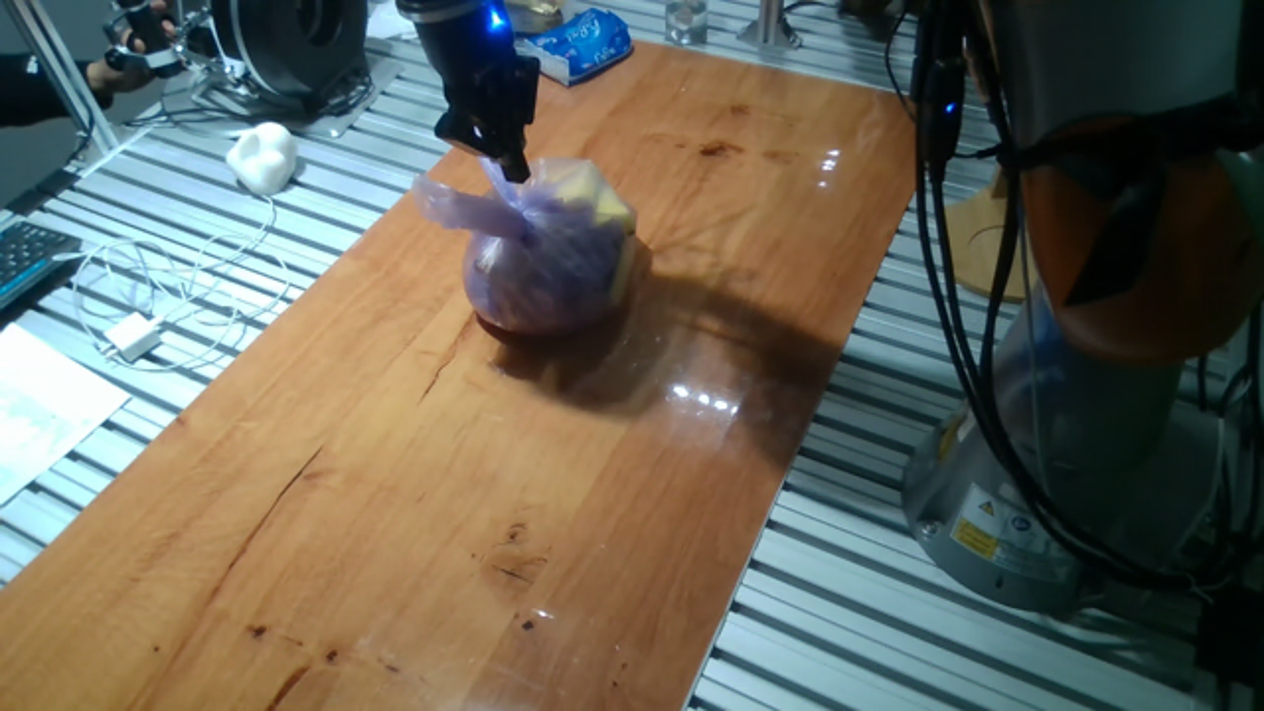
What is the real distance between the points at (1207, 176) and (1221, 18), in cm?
7.7
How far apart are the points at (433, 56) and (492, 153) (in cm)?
9.5
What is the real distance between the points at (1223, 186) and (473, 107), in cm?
53.9
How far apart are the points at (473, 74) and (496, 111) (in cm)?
3.9
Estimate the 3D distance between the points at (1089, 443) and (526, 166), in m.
0.52
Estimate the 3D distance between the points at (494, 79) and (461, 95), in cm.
4.1
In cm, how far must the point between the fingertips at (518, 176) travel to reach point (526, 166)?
1.5
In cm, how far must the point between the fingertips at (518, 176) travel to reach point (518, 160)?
1.6
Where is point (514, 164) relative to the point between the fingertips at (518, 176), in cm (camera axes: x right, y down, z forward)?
0.0, -0.6, -2.6
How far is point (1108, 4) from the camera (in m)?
0.45
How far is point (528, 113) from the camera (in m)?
0.82
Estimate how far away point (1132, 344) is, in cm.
50.4
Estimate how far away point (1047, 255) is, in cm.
51.7
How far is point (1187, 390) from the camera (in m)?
0.52
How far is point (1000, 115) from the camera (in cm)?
53.3
